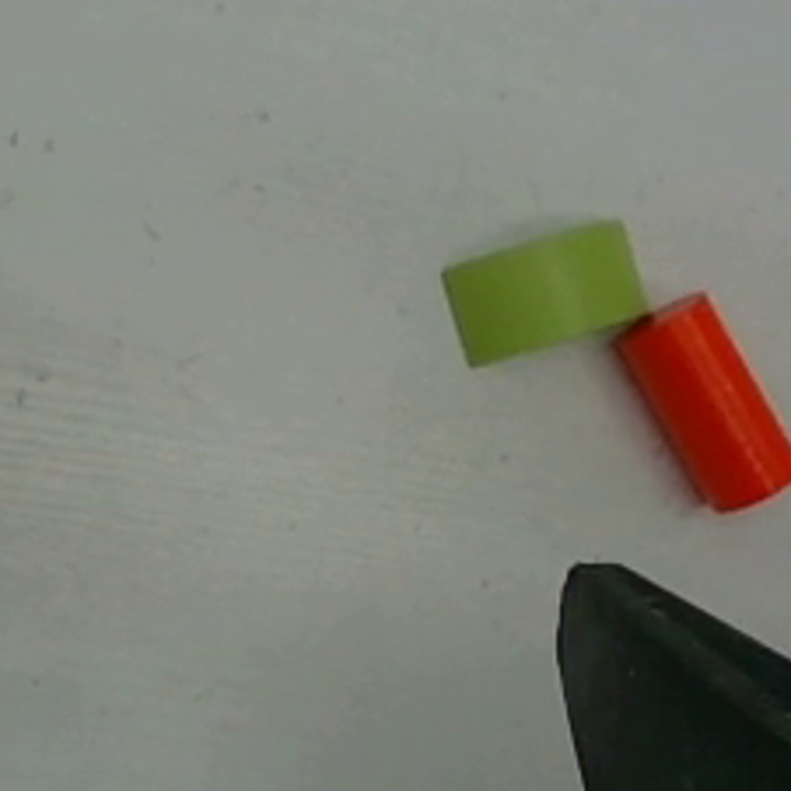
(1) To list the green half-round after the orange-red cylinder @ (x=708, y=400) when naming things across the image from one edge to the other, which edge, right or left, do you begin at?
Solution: right
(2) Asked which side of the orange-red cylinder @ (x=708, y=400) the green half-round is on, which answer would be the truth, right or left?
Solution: left
